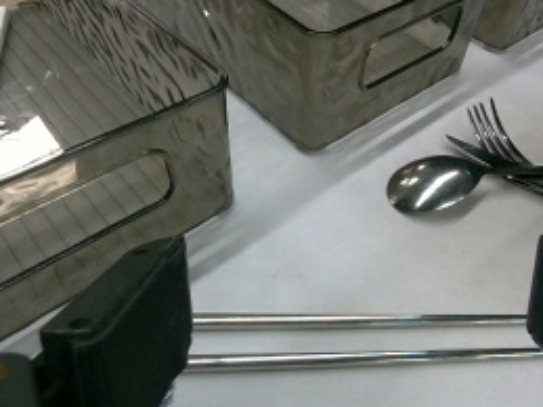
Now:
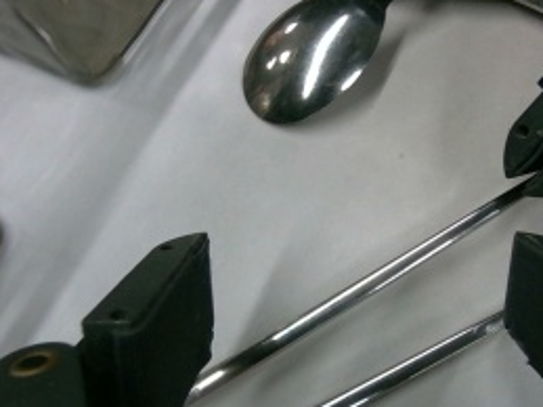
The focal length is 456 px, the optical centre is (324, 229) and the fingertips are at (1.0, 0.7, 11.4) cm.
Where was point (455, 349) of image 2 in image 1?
[481, 354]
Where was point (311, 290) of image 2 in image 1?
[385, 300]
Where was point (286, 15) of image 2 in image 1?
[422, 159]
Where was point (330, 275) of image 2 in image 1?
[402, 295]
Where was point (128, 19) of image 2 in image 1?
[337, 129]
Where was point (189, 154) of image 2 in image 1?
[346, 206]
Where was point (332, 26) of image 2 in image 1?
[447, 174]
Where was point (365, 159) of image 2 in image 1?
[442, 246]
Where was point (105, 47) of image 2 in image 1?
[320, 137]
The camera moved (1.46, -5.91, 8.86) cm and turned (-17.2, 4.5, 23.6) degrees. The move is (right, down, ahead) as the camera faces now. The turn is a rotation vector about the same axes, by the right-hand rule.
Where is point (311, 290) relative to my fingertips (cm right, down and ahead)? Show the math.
In image 1: (385, 300)
Lens distortion: small
Corrected for the turn = (385, 300) rotated by (17.2, -4.5, -23.6) degrees = (345, 143)
Disparity in y = 143 - 290 = -147 px
Pixels from centre = 143 - 229 = -86 px
Depth = (focal length * move down - pixels from centre * move ahead) / disparity = (456 * (-5.91) - (-86) * 8.86) / (-147) = (-2694.96 - (-761.96)) / (-147) = -1933 / (-147) = 13.1 cm
Right of the camera = (x - centre x) * depth / focal length = (311 - 324) * 13.1 / 456 = -0.4 cm
Down from the camera = (y - centre y) * depth / focal length = (290 - 229) * 13.1 / 456 = 1.8 cm
Offset = (right, down, depth) - fingertips = (-0.4, 1.8, 13.1) - (1.0, 0.7, 11.4) = (-1.4, 1.1, 1.7) cm
Would the fingertips close on that exact spot? maybe
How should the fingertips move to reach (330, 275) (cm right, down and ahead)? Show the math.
In image 1: (402, 295)
Lens distortion: small
Corrected for the turn = (402, 295) rotated by (17.2, -4.5, -23.6) degrees = (359, 131)
Disparity in y = 131 - 275 = -144 px
Pixels from centre = 131 - 229 = -98 px
Depth = (focal length * move down - pixels from centre * move ahead) / disparity = (456 * (-5.91) - (-98) * 8.86) / (-144) = (-2694.96 - (-868.28)) / (-144) = -1826.68 / (-144) = 12.7 cm
Right of the camera = (x - centre x) * depth / focal length = (330 - 324) * 12.7 / 456 = 0.2 cm
Down from the camera = (y - centre y) * depth / focal length = (275 - 229) * 12.7 / 456 = 1.3 cm
Offset = (right, down, depth) - fingertips = (0.2, 1.3, 12.7) - (1.0, 0.7, 11.4) = (-0.8, 0.6, 1.3) cm
Would the fingertips close on that exact spot? maybe
